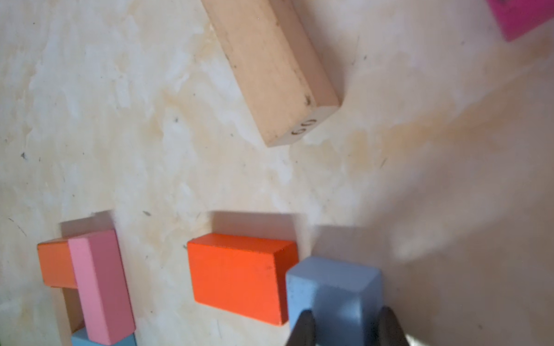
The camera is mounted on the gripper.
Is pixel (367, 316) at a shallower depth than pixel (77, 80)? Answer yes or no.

Yes

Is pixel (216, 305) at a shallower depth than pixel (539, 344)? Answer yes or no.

No

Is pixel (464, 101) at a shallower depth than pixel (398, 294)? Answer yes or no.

Yes

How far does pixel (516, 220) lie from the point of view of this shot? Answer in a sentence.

Pixel (516, 220) sits about 69 mm away.

